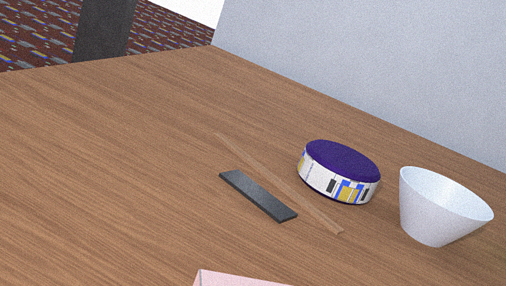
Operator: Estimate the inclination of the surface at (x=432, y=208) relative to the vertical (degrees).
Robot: 21°
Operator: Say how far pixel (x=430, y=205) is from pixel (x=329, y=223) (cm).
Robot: 9 cm
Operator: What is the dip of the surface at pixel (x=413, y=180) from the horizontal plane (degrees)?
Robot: 66°
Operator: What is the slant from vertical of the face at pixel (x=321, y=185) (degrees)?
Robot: 0°
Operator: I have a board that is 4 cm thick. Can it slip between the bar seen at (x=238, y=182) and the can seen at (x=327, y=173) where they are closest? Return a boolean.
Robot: True
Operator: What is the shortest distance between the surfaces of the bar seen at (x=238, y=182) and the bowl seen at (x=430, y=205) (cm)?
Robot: 11 cm
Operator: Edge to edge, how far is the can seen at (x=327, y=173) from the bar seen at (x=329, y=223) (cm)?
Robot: 3 cm
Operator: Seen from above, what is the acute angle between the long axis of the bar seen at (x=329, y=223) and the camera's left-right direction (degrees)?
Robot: 47°
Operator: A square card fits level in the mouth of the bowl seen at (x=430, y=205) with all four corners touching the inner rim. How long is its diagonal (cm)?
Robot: 9 cm
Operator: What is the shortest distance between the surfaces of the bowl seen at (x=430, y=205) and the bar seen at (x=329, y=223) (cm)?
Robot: 7 cm
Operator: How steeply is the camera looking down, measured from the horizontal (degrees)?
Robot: 22°
